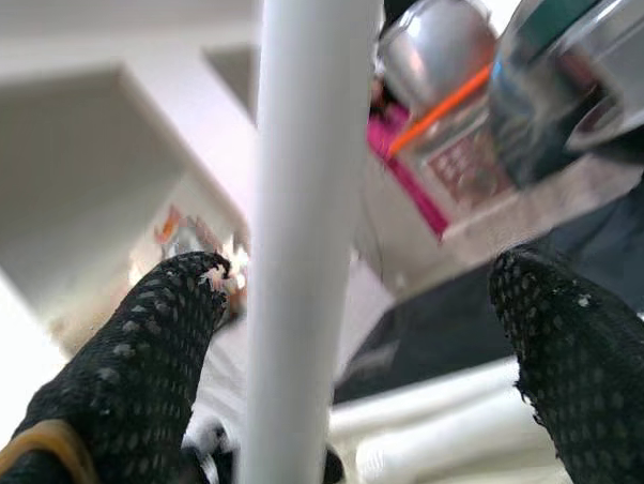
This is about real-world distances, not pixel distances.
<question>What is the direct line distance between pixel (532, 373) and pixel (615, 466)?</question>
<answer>About 2.0cm</answer>
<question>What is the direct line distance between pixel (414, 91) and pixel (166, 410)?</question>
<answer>About 116.1cm</answer>
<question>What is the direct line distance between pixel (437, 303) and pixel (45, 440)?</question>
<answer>About 77.6cm</answer>
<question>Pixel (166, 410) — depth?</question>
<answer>About 6.5cm</answer>
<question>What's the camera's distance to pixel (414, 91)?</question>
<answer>About 111.8cm</answer>
